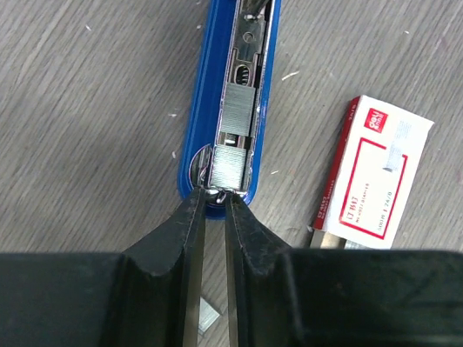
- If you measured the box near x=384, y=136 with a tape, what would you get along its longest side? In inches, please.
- 2.7 inches.
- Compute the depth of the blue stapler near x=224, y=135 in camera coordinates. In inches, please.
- 5.5 inches.
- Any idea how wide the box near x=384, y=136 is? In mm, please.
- 39 millimeters.
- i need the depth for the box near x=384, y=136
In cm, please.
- 16.3 centimeters.
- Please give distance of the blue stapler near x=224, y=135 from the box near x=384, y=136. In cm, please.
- 8.1 centimeters.
